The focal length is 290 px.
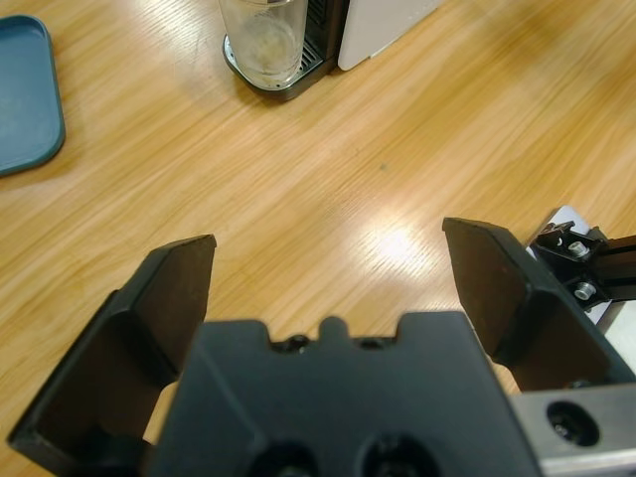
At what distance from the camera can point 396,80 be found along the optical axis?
13.09 inches

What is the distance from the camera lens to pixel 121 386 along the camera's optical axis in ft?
0.24

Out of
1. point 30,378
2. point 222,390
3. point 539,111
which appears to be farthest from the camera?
point 539,111

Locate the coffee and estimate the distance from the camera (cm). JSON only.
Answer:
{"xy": [263, 51], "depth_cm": 24.6}

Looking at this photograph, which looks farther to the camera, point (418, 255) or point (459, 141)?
point (459, 141)

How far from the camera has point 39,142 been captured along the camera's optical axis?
26.6 cm

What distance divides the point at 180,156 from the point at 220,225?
0.257ft

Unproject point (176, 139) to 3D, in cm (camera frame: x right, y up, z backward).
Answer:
(-14.5, 11.5, -28.8)

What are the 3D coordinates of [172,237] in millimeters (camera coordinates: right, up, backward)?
(-141, 19, -273)

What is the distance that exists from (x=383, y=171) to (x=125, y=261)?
10.37 inches

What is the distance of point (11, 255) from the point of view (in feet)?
0.83

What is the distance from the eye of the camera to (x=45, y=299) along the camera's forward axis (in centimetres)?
25.1

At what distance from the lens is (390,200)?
30.9 centimetres

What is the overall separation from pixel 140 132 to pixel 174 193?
70mm

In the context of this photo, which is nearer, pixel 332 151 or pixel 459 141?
pixel 332 151

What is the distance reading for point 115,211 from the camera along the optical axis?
0.27m

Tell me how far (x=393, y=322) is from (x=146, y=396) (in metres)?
0.24

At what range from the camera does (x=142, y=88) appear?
0.29m
